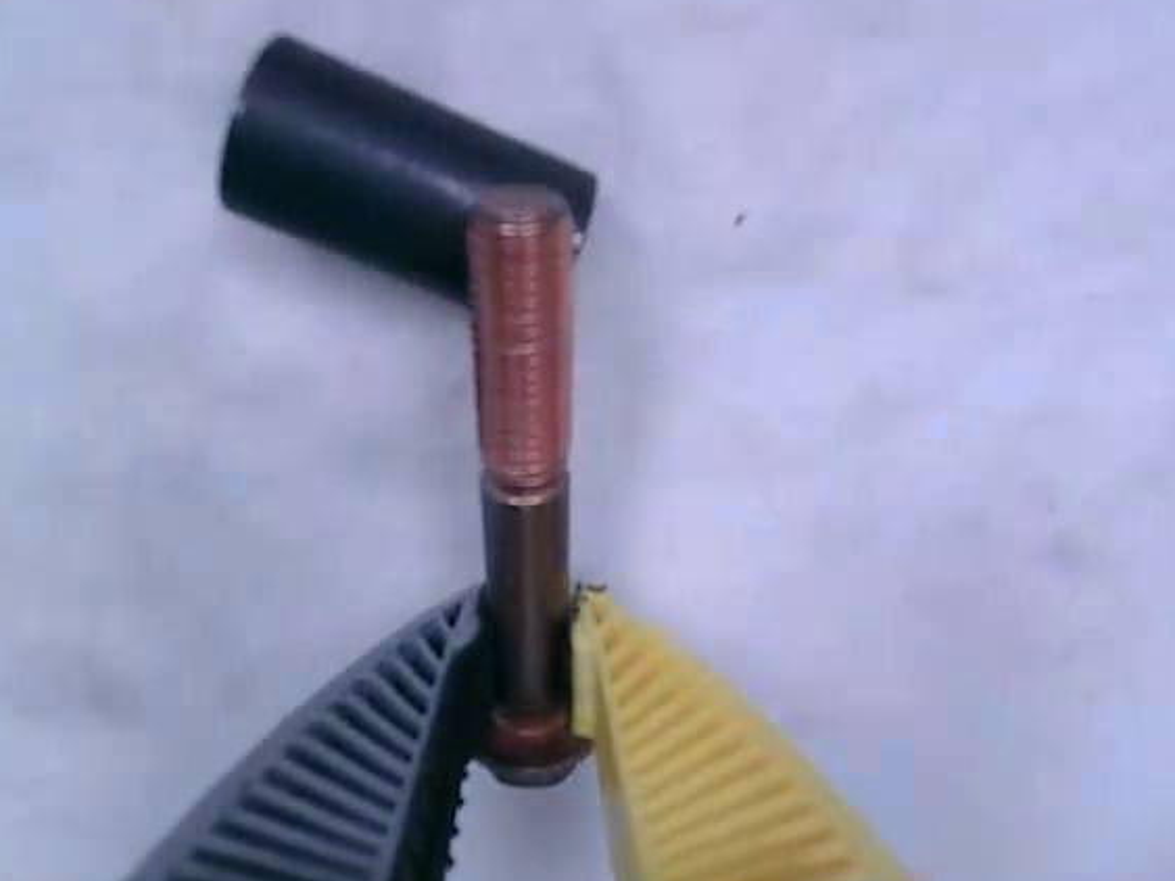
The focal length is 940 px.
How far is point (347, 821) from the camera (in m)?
0.088
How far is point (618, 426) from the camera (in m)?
0.123
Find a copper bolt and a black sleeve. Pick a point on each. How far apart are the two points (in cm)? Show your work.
Copper bolt: pixel (520, 389), depth: about 9.8 cm
Black sleeve: pixel (364, 157), depth: about 9.5 cm
Difference across the image: about 2.8 cm
Depth difference = 9.8 - 9.5 = 0.3 cm
Total distance = sqrt(difference across the image^2 + depth difference^2) = sqrt(2.8^2 + 0.3^2) = 2.8 cm
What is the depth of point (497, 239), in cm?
9.0
